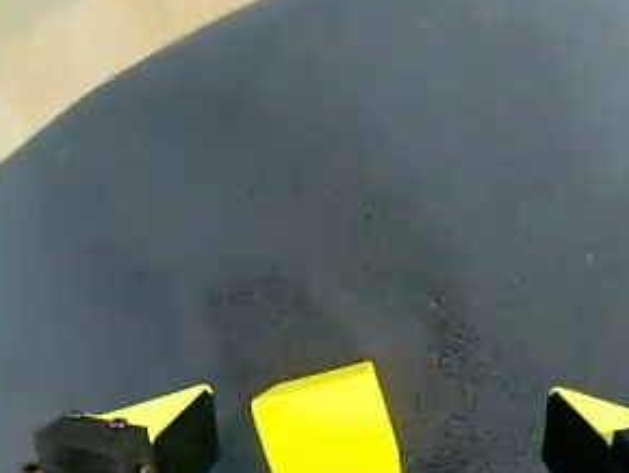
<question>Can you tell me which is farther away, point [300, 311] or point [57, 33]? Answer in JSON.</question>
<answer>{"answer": "point [57, 33]"}</answer>
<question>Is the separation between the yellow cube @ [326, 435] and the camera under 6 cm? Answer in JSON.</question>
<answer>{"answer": false}</answer>
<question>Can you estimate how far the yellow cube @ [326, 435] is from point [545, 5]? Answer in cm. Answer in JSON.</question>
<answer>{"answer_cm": 16.4}</answer>
